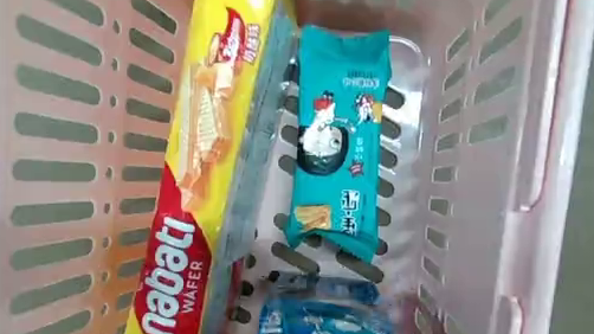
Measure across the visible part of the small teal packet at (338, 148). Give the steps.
Actual size: about 11.4 cm
Endpoints: (331, 240), (347, 37)
Apparent size = sqrt((347 - 331)^2 + (240 - 37)^2) = 204 px
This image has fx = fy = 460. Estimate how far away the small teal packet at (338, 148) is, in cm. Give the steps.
Depth = focal length * actual size / apparent size = 460 * 11.4 / 204 = 25.7 cm
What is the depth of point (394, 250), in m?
0.29
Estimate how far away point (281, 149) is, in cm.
28.7
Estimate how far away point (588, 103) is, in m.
0.28
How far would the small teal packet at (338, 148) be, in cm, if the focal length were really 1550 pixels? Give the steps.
Depth = focal length * actual size / apparent size = 1550 * 11.4 / 204 = 86.6 cm
